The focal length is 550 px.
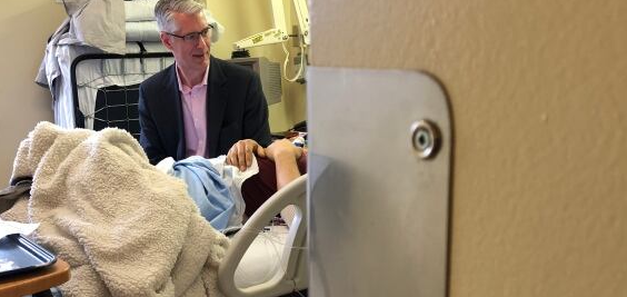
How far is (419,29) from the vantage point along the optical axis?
12.0 inches

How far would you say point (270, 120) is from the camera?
122 inches

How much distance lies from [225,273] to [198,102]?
3.87ft

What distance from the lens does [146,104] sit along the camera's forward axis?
2.25 m

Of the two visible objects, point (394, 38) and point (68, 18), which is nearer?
point (394, 38)

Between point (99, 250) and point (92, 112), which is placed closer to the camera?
point (99, 250)

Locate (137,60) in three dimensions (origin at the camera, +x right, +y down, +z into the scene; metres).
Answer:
(-0.86, -0.43, 2.66)

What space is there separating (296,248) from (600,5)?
42.0 inches

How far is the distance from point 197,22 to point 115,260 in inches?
48.0

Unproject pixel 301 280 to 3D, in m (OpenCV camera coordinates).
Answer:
(-0.03, 0.32, 1.34)

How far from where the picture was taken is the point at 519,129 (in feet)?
0.86

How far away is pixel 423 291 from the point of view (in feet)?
1.05

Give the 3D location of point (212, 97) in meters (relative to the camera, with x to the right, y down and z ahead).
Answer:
(-0.40, -0.21, 2.19)

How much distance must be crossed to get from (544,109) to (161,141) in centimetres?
213

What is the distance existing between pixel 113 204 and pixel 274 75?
71.7 inches

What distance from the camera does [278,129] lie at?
3146 mm

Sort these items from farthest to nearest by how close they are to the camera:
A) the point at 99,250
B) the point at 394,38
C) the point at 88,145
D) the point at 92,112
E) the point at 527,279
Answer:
the point at 92,112, the point at 88,145, the point at 99,250, the point at 394,38, the point at 527,279

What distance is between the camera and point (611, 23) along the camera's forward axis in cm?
22

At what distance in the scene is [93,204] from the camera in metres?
1.22

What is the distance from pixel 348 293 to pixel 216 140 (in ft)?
6.07

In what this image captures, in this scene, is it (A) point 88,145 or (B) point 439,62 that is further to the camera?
(A) point 88,145

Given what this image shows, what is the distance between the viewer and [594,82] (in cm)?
23

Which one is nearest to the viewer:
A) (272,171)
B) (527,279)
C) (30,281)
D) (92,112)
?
(527,279)
